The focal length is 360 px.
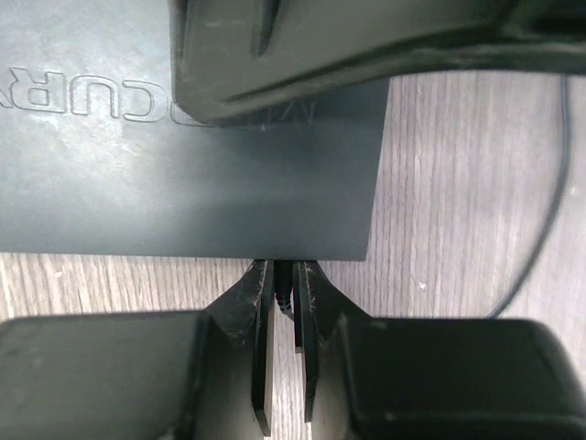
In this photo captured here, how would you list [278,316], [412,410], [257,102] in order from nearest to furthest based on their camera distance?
1. [412,410]
2. [257,102]
3. [278,316]

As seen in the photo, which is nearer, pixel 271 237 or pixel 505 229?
pixel 271 237

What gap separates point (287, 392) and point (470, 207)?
0.124 m

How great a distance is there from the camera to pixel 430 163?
0.159 m

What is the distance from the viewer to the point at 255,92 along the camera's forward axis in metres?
0.083

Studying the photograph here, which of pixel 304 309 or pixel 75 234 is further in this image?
pixel 75 234

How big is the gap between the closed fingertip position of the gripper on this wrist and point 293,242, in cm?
2.4

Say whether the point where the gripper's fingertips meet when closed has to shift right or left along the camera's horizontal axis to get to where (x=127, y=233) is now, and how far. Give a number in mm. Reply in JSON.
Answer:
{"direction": "left", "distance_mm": 51}

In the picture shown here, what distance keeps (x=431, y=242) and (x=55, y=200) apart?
0.151 meters

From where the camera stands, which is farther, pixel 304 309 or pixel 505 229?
pixel 505 229

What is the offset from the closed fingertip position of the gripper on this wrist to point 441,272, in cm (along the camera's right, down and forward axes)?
(7.4, 0.8, 2.3)

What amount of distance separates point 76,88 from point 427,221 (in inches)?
5.68

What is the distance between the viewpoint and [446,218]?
0.166 meters

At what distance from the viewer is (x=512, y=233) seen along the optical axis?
0.578ft

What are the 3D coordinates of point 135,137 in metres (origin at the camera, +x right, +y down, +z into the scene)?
(-0.049, -0.025, 0.110)

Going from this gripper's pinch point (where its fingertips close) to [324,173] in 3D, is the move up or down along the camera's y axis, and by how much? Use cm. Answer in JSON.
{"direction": "up", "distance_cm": 3.4}

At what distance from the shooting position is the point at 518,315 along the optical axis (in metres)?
0.189

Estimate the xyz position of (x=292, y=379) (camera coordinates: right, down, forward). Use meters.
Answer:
(-0.001, 0.076, 0.170)

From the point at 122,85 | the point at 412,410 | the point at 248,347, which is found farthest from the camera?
the point at 122,85

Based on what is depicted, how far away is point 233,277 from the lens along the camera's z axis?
0.500ft

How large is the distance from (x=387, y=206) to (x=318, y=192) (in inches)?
1.87

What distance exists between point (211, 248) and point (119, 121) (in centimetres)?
4.9

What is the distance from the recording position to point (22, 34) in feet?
0.323

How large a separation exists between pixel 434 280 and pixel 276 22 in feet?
0.468

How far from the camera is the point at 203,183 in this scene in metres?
0.117

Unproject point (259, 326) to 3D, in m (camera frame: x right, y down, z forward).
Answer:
(-0.008, 0.024, 0.081)

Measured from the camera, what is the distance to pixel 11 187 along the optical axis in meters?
0.106
